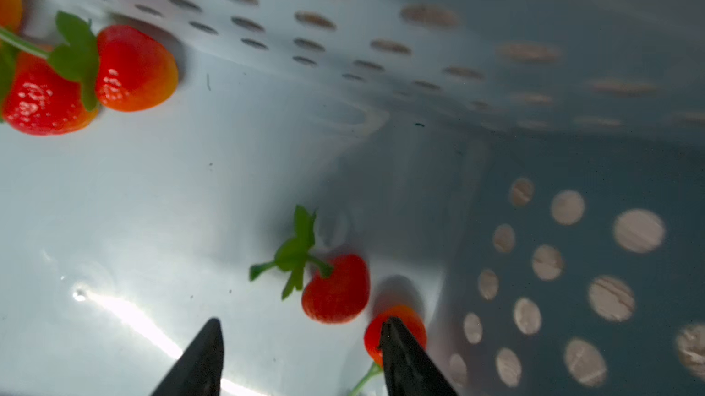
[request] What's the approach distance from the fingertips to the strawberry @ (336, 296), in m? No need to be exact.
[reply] 0.02 meters or so.
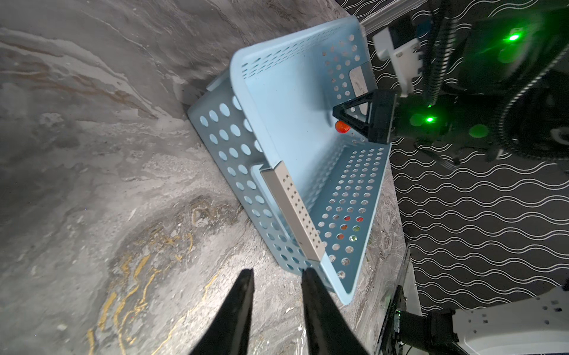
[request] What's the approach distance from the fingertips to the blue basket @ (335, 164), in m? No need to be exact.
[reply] 0.26 meters or so.
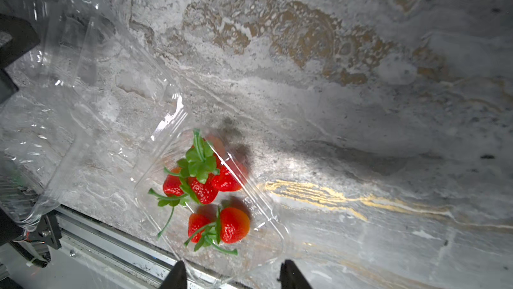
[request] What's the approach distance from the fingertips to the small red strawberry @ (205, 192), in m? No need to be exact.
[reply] 0.07 meters or so.
